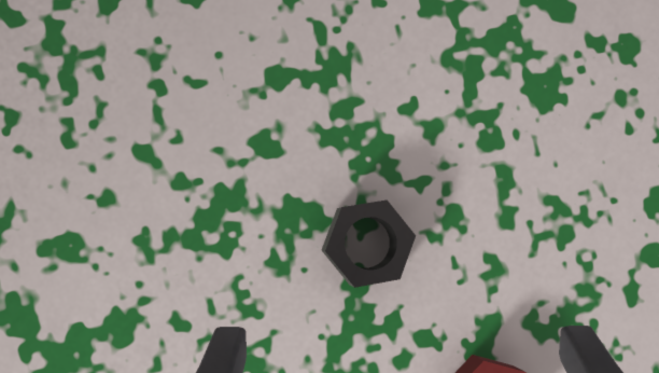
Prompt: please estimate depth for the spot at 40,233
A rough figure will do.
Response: 25 cm

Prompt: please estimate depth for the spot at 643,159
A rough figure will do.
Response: 28 cm

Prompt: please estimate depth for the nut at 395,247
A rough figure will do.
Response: 25 cm

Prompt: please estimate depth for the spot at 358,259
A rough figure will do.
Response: 26 cm

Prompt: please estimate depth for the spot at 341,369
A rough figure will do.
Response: 26 cm

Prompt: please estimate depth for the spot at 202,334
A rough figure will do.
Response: 26 cm

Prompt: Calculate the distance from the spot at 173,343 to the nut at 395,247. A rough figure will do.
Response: 8 cm

